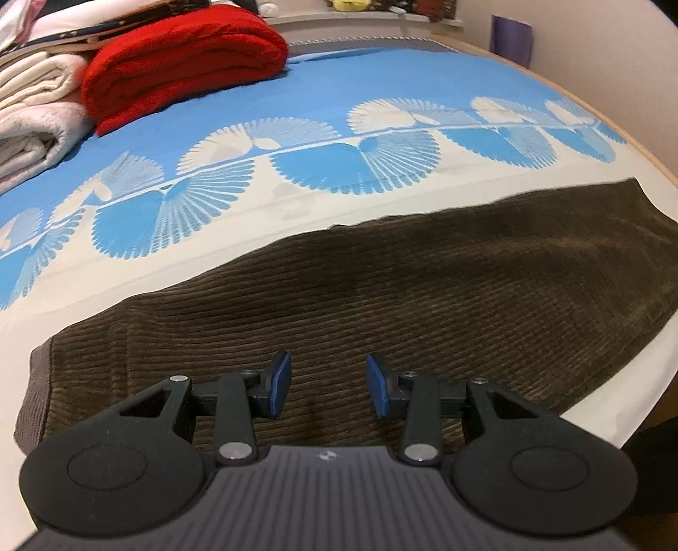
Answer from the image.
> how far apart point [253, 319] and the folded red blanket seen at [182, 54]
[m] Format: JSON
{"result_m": 0.74}
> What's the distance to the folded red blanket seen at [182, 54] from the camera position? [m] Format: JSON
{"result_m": 0.56}
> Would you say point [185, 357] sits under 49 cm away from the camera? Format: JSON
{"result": true}
